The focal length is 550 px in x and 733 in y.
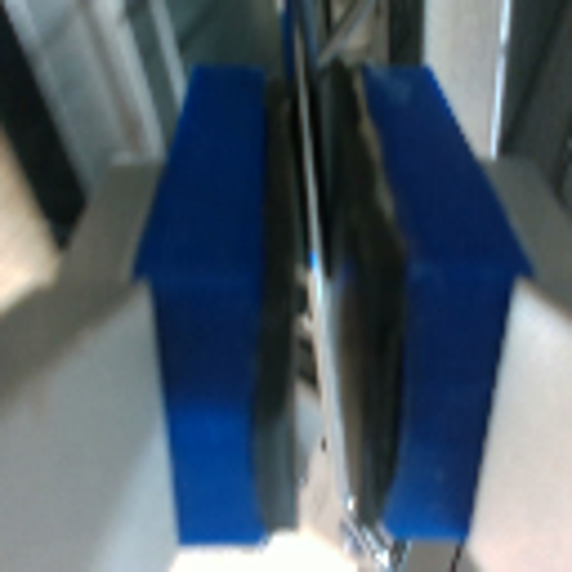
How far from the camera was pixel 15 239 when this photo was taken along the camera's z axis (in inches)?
5.87

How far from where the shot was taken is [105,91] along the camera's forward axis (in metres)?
0.141

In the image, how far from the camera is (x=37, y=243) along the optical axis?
154 mm

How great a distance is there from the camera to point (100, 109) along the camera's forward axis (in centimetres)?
14.2

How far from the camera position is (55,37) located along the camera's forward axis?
131 mm

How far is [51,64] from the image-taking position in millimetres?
135

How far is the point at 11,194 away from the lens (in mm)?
145
